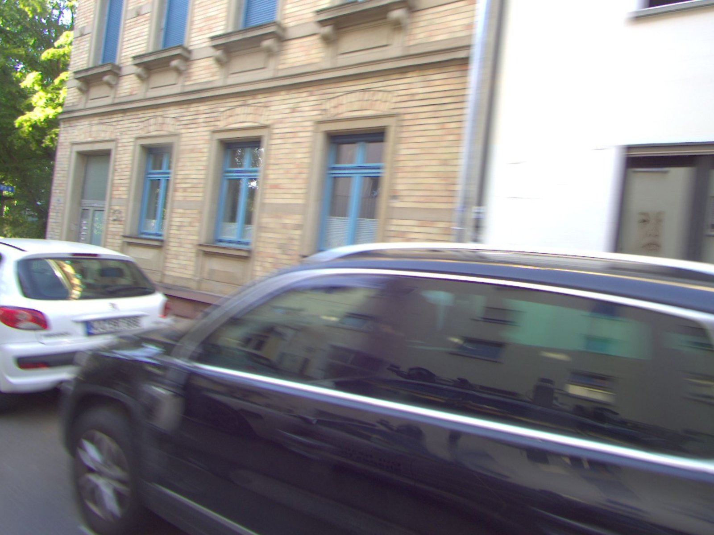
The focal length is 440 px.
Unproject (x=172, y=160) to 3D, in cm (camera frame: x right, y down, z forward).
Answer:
(-422, -236, 1027)

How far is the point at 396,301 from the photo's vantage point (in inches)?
67.2

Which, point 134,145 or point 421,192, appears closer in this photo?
point 421,192

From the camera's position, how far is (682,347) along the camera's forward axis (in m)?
1.14

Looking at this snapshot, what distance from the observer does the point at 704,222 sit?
13.6 ft

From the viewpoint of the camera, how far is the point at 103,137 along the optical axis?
32.3 feet

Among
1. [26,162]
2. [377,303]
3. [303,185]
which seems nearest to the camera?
[377,303]

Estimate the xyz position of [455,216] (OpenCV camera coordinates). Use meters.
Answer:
(1.20, -0.61, 5.36)

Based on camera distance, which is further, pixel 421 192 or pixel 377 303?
pixel 421 192

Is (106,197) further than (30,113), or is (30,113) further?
(30,113)

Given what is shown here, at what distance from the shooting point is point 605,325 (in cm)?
128

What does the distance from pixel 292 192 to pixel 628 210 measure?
4.48 m

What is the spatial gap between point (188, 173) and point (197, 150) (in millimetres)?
418

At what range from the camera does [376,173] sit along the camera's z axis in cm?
629

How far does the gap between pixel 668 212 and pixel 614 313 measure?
875 centimetres

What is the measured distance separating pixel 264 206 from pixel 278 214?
1.05 ft

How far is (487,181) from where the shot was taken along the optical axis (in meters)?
5.19

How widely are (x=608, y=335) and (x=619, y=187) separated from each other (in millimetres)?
3959

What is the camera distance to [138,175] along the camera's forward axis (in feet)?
30.0

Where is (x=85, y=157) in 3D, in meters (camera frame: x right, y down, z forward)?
(-6.41, -2.51, 10.68)

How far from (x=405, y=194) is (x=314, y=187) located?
1550 mm

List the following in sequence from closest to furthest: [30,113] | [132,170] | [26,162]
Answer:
[132,170] < [30,113] < [26,162]

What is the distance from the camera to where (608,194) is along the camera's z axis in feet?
14.9
